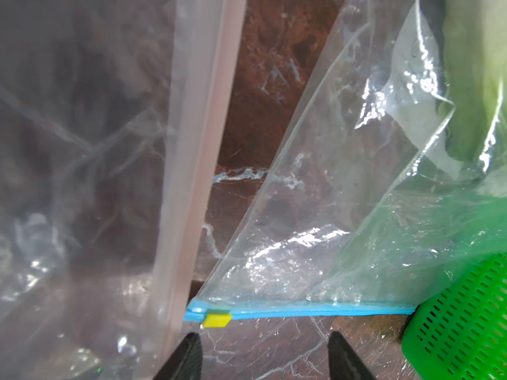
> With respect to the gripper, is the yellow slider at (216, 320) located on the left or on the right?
Left, as far as I can tell.
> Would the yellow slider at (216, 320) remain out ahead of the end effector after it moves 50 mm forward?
No.
